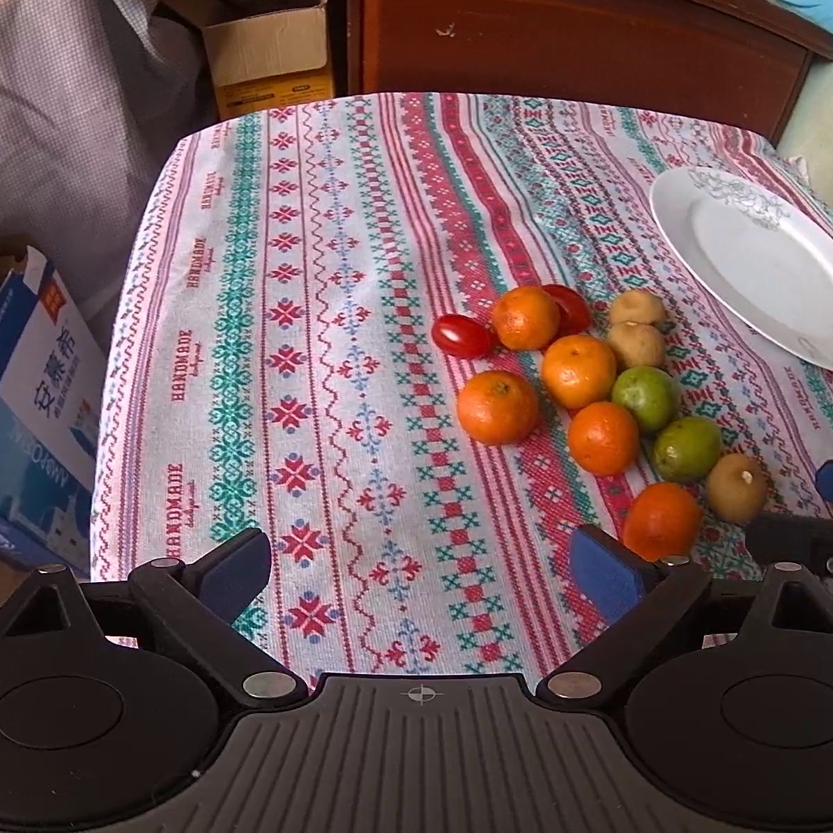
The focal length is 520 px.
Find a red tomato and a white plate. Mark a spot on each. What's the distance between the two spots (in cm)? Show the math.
Red tomato: at (455, 334), depth ≈ 23.0 cm
White plate: at (769, 261), depth ≈ 30.3 cm
Offset across the image ≈ 24.4 cm
Depth offset = 30.3 − 23.0 = 7.3 cm
Total distance = √(offset across the image² + depth offset²) = √(24.4² + 7.3²) = 25.5 cm
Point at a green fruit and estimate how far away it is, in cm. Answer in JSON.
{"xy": [645, 390], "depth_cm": 20.2}
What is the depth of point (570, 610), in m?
0.175
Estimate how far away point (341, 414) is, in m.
0.216
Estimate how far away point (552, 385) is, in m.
0.217
